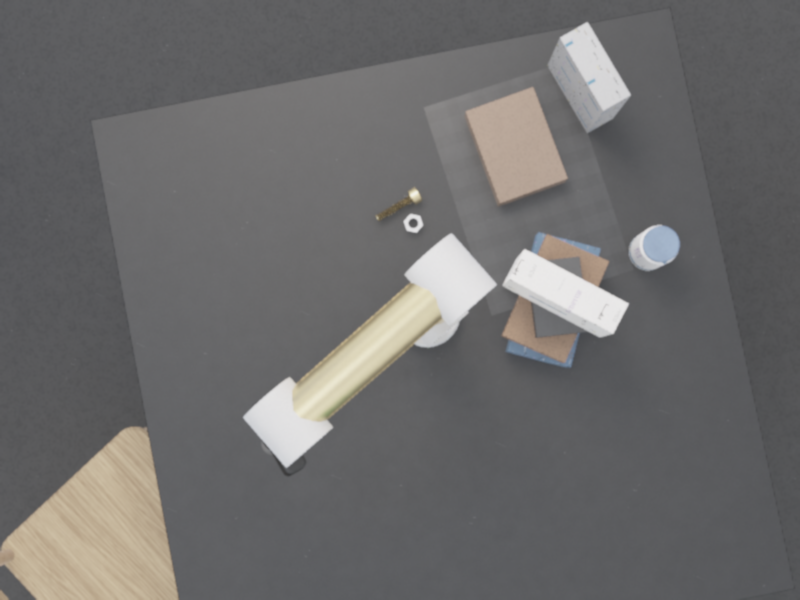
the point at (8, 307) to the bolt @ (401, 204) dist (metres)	1.31
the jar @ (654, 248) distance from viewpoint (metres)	2.53
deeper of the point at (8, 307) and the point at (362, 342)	point at (8, 307)
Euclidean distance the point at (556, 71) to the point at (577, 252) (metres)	0.36
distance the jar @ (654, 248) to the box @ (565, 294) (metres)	0.25
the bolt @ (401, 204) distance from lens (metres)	2.67
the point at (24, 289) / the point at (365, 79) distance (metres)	1.26
